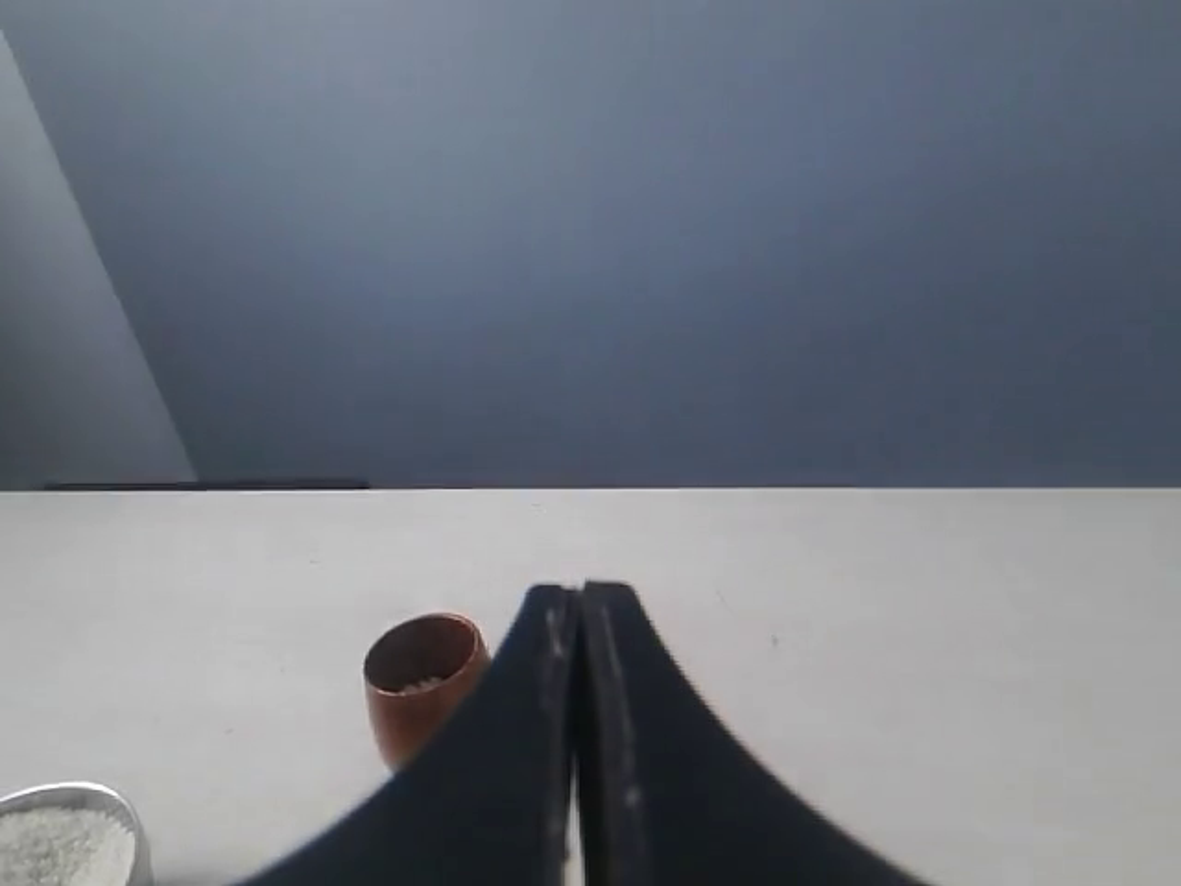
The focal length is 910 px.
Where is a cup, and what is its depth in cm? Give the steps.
Pixel: (425, 665)
Edge pixels: (373, 726), (464, 617)
Span in pixels = √((464 − 373)² + (726 − 617)²) = 142 px
Physical span ≈ 7.6 cm
Distance from the camera = focal length × physical span / span in pixels = 910 × 7.6 / 142 = 48.7 cm
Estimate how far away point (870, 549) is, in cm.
64.4
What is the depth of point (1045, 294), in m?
0.844
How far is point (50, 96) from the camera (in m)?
0.957
